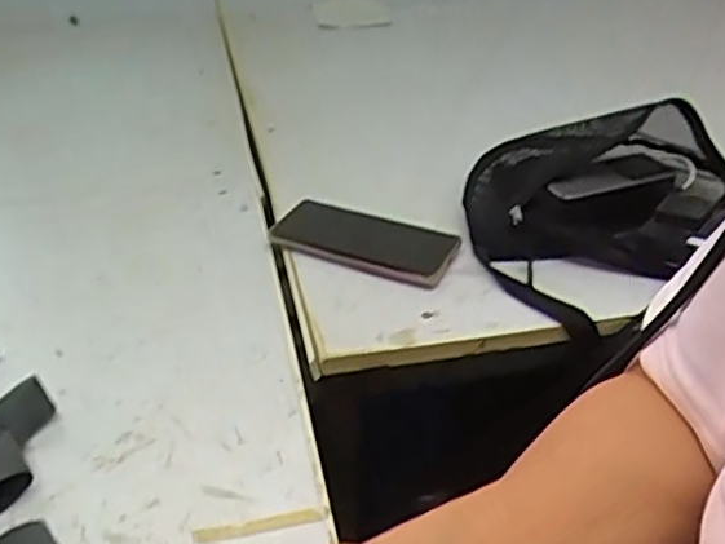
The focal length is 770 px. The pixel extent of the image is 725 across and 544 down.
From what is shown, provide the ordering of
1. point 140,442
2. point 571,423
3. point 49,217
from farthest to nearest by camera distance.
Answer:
point 49,217
point 140,442
point 571,423

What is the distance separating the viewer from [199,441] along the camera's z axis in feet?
1.668

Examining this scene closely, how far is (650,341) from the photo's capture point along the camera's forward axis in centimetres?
35.0

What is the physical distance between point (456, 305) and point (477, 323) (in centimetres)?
3.1

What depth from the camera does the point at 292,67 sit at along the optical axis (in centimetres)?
95.2

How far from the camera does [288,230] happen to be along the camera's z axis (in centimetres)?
68.1

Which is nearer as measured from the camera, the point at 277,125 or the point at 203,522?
the point at 203,522

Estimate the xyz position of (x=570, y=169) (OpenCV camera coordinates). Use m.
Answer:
(0.193, -0.094, 0.712)

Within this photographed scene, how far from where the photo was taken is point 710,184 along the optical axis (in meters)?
0.760

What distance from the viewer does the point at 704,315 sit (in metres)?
0.310

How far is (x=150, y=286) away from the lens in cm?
63.1

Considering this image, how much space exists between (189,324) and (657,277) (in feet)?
1.275

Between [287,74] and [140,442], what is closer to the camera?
[140,442]

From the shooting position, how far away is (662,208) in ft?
2.249

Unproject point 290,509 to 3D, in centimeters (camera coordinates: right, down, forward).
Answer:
(-4.4, 14.4, 46.6)

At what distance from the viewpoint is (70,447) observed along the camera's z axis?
499 millimetres

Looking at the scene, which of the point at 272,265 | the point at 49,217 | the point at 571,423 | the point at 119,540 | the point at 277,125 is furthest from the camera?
the point at 277,125

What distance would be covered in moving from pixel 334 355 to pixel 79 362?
0.605 feet

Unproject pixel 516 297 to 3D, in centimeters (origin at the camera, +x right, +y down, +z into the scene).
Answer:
(12.7, 2.1, 63.6)

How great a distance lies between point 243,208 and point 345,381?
238 mm

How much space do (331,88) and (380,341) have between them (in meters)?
0.523

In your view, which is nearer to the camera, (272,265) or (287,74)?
(272,265)
